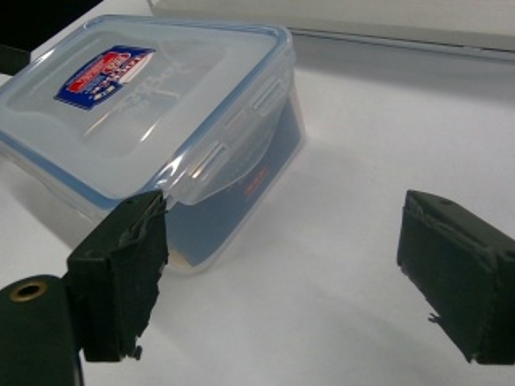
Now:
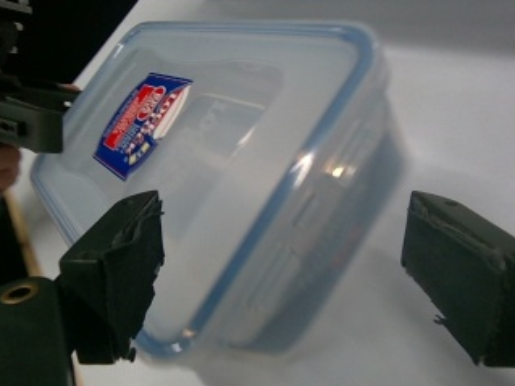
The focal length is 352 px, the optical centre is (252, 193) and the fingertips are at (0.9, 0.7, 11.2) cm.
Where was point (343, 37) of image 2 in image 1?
[268, 33]
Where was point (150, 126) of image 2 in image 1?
[116, 76]
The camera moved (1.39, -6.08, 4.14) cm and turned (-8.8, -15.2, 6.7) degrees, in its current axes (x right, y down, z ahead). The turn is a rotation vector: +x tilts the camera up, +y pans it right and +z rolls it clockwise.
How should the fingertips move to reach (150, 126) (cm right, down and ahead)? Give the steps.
Same point in image 1: (116, 76)
Lens distortion: small
With the camera's turn undone = (116, 76) rotated by (8.8, 15.2, -6.7) degrees = (195, 35)
Shift in y = 35 − 126 = -91 px
Pixels from centre = 35 − 193 = -158 px
Depth = (focal length × move down − pixels from centre × move ahead) / shift = (352 × (-6.08) − (-158) × 4.14) / (-91) = (-2140.16 − (-654.12)) / (-91) = -1486.04 / (-91) = 16.3 cm
Right of the camera = (x − centre x) × depth / focal length = (150 − 252) × 16.3 / 352 = -4.7 cm
Down from the camera = (y − centre y) × depth / focal length = (126 − 193) × 16.3 / 352 = -3.1 cm
Offset = (right, down, depth) − fingertips = (-4.7, -3.1, 16.3) − (0.9, 0.7, 11.2) = (-5.6, -3.8, 5.1) cm
If I closed now, would that point be between the fingertips? no
